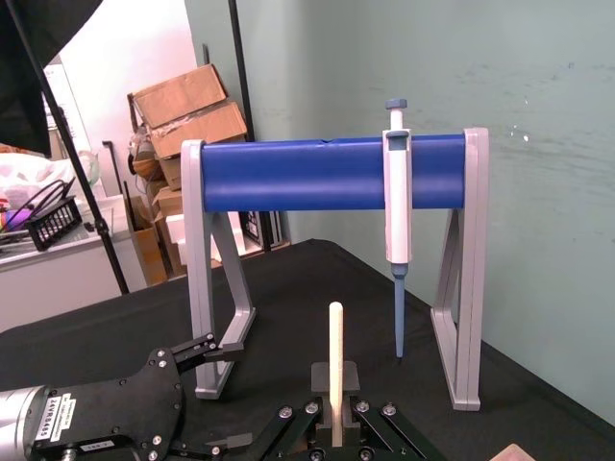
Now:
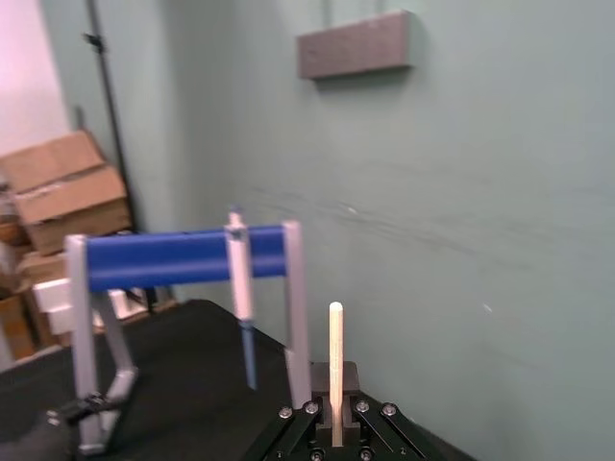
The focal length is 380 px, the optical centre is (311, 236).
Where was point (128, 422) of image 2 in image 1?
[243, 370]
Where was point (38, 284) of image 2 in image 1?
[170, 217]
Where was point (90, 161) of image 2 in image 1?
[215, 97]
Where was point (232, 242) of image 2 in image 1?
[392, 152]
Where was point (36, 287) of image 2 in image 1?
[168, 219]
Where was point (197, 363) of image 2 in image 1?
[321, 312]
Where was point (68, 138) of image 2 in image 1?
[196, 72]
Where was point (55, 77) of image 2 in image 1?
[186, 16]
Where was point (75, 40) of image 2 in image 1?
out of view
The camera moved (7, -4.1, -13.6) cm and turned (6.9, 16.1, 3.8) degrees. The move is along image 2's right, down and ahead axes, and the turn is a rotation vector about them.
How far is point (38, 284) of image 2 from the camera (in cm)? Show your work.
Match in image 1: (170, 217)
Lens distortion: small
Without the rotation = (170, 217) rotated by (-6.9, -16.1, -3.8) degrees = (30, 279)
Parallax in x = 30 - 38 = -8 px, too small to triangulate
Depth: about 152.7 cm
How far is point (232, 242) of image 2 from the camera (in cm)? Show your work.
Match in image 1: (392, 152)
Lens distortion: small
Without the rotation = (392, 152) rotated by (-6.9, -16.1, -3.8) degrees = (279, 199)
Parallax in x = 279 - 232 = 47 px
Pixels from centre = 279 - 311 = -32 px
Depth = (focal length * move right - pixels from centre * move ahead) / parallax = (380 * 7 - (-32) * (-13.6)) / 47 = (2660 - 435.2) / 47 = 2224.8 / 47 = 47.3 cm
